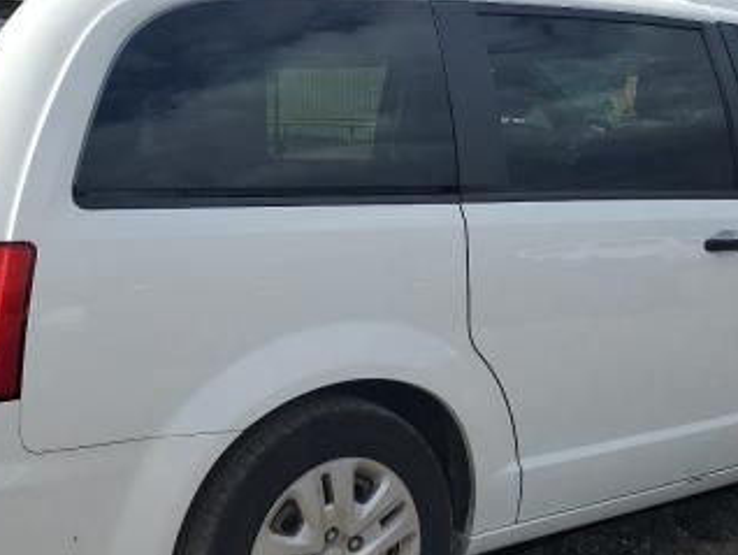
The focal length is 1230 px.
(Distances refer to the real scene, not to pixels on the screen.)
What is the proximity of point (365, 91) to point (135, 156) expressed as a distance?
680 mm

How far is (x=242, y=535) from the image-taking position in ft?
9.38

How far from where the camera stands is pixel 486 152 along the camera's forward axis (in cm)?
330

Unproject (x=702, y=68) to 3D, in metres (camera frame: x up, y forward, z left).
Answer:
(0.67, 3.93, -1.07)

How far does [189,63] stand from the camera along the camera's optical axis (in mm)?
2867

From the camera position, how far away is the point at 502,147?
132 inches

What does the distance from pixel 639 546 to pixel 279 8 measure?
2.29 meters

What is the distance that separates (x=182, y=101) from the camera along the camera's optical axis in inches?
112

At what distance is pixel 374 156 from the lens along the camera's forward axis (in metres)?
3.13

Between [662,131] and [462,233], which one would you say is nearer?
[462,233]

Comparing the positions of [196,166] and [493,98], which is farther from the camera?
[493,98]

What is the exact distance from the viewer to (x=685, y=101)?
3864mm

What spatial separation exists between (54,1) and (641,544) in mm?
2702

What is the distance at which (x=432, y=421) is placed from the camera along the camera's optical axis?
10.8ft

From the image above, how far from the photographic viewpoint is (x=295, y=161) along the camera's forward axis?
299cm

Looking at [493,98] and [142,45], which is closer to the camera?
[142,45]

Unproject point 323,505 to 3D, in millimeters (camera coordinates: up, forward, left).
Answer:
(-549, 3006, 109)

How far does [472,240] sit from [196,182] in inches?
30.4

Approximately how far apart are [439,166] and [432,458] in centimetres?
76

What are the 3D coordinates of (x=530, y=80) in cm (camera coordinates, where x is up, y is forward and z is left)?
(56, 345, -45)

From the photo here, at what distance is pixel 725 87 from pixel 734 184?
33cm
